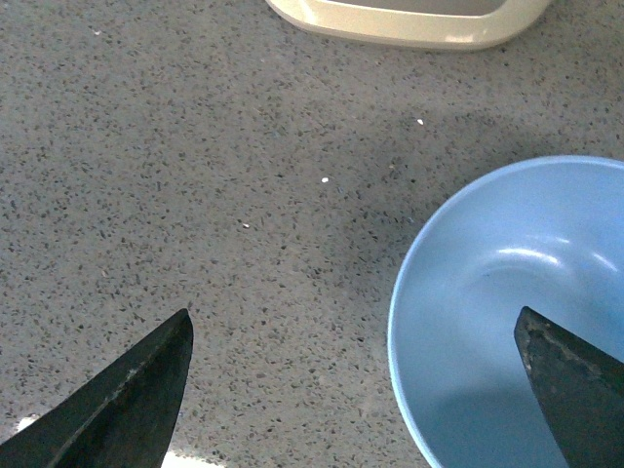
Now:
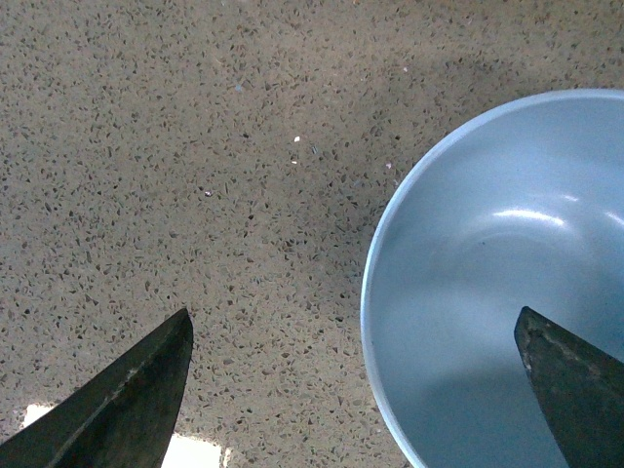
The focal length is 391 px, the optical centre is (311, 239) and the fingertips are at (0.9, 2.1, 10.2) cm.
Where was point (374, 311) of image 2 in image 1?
[399, 328]
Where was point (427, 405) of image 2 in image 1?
[440, 413]
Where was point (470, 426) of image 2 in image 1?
[477, 434]
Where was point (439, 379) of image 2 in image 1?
[450, 392]
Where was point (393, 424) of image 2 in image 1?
[412, 425]
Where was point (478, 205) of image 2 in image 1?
[484, 242]
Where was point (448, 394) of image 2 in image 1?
[458, 405]
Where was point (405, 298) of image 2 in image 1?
[420, 321]
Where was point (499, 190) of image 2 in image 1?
[502, 231]
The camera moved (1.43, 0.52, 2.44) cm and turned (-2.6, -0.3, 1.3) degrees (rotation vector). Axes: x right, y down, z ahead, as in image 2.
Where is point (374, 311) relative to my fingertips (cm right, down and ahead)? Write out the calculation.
In image 1: (399, 328)
Lens distortion: small
Corrected for the turn = (399, 328) rotated by (2.6, 0.3, -1.3) degrees = (402, 308)
Parallax in x = 402 - 374 = 28 px
Pixels from centre = 402 - 311 = 91 px
Depth = (focal length * move right - pixels from centre * move ahead) / parallax = (391 * 1.43 - 91 * 2.44) / 28 = (559.13 - 222.04) / 28 = 337.09 / 28 = 12.0 cm
Right of the camera = (x - centre x) * depth / focal length = (374 - 311) * 12.0 / 391 = 1.9 cm
Down from the camera = (y - centre y) * depth / focal length = (311 - 239) * 12.0 / 391 = 2.2 cm
From the fingertips = (right, down, depth) - fingertips = (1.9, 2.2, 12.0) - (0.9, 2.1, 10.2) = (1.0, 0.1, 1.8) cm
Would closing now pinch that exact spot? no
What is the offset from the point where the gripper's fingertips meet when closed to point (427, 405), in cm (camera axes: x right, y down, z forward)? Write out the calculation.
In image 1: (440, 413)
Lens distortion: small
Corrected for the turn = (440, 413) rotated by (2.6, 0.3, -1.3) degrees = (443, 390)
Parallax in x = 443 - 427 = 16 px
Pixels from centre = 443 - 311 = 132 px
Depth = (focal length * move right - pixels from centre * move ahead) / parallax = (391 * 1.43 - 132 * 2.44) / 16 = (559.13 - 322.08) / 16 = 237.05 / 16 = 14.8 cm
Right of the camera = (x - centre x) * depth / focal length = (427 - 311) * 14.8 / 391 = 4.4 cm
Down from the camera = (y - centre y) * depth / focal length = (405 - 239) * 14.8 / 391 = 6.3 cm
From the fingertips = (right, down, depth) - fingertips = (4.4, 6.3, 14.8) - (0.9, 2.1, 10.2) = (3.5, 4.2, 4.6) cm
Would closing now pinch that exact spot? no
